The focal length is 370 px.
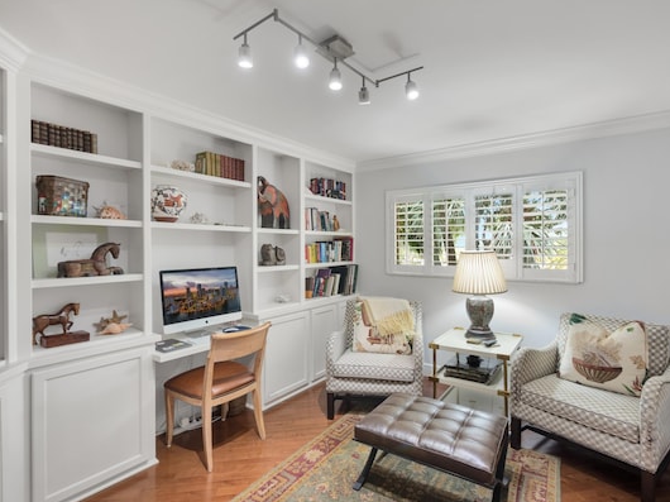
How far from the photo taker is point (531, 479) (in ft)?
6.84

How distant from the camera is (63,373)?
200cm

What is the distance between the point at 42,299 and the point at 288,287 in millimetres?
1898

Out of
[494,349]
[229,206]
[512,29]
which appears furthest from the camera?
[229,206]

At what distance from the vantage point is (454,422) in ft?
6.53

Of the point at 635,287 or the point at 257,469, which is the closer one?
the point at 257,469

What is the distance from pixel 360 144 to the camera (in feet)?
11.5

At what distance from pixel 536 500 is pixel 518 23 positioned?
238 centimetres

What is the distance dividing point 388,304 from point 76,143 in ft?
8.13

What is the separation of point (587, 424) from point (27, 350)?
303cm

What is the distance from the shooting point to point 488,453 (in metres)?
1.72

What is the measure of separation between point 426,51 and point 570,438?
233 centimetres

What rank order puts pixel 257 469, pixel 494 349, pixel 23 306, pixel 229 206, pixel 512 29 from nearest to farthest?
pixel 512 29 < pixel 23 306 < pixel 257 469 < pixel 494 349 < pixel 229 206

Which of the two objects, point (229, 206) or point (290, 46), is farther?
point (229, 206)

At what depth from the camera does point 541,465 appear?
87.2 inches

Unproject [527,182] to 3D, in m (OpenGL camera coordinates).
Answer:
(1.71, 0.60, -3.18)

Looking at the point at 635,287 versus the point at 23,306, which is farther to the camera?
the point at 635,287

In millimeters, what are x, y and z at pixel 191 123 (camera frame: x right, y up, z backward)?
(-1004, 897, -2668)

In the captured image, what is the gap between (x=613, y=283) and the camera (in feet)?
9.28

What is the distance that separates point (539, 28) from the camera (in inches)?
63.3

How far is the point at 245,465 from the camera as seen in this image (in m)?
2.33

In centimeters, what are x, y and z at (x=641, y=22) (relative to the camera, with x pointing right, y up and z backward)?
(133, 99, -155)

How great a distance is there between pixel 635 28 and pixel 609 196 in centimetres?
162
